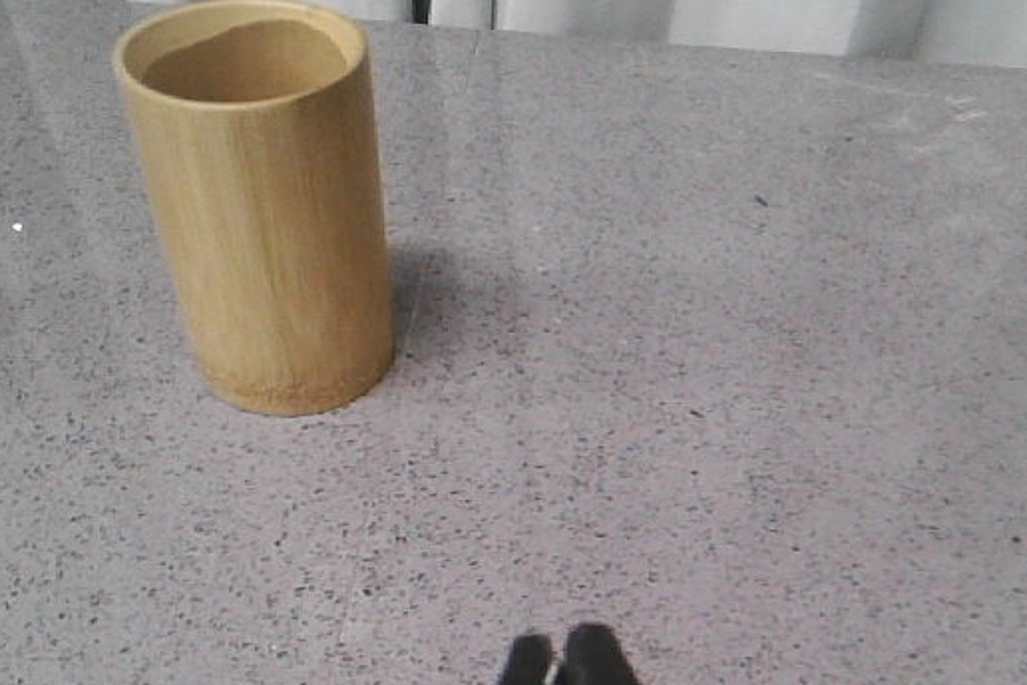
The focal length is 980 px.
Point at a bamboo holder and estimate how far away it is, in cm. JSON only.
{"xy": [259, 76], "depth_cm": 36.0}
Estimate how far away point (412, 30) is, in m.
0.636
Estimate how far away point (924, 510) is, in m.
0.367
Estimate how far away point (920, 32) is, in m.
0.678
